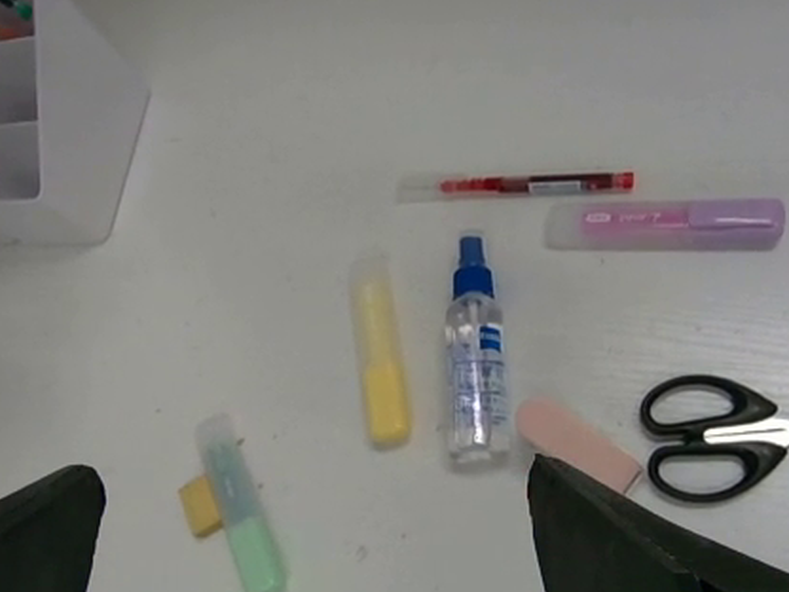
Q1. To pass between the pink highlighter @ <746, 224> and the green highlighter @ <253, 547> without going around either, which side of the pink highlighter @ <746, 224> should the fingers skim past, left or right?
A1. left

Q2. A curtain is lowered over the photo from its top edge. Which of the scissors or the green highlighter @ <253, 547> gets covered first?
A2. the scissors

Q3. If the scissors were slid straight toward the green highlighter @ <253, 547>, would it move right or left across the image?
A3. left

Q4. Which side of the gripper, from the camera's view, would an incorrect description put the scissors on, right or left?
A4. left

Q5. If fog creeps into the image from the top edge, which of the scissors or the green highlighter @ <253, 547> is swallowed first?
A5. the scissors

